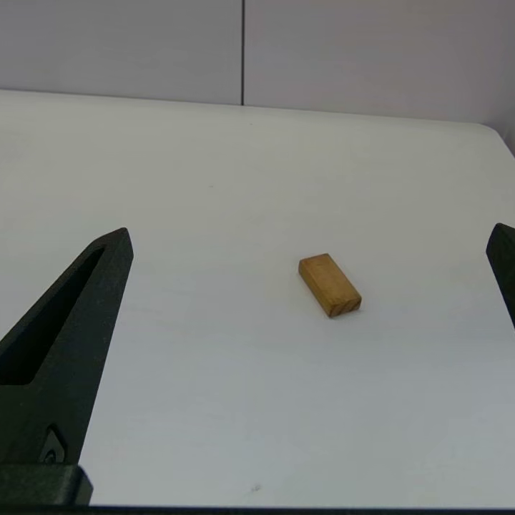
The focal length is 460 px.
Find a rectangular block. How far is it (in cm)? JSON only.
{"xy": [336, 294], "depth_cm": 36.2}
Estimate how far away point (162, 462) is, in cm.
26.7
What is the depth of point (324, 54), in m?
0.587
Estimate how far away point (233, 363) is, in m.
0.324
